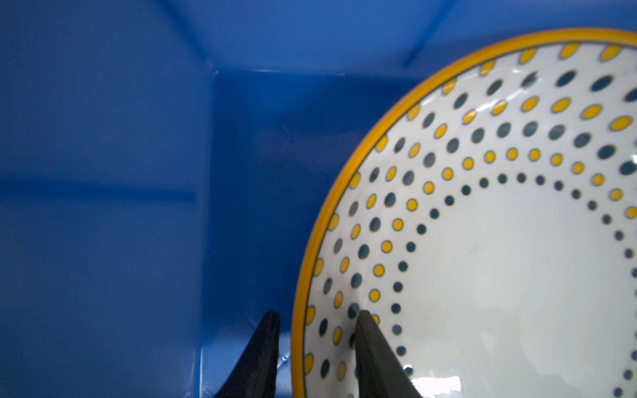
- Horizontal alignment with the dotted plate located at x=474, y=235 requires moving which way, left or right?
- I'd say right.
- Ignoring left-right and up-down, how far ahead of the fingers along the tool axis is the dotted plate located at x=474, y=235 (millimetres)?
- Still 23 mm.
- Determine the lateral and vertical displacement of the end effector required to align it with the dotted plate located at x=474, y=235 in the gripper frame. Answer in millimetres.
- Move 74 mm right and 27 mm up.
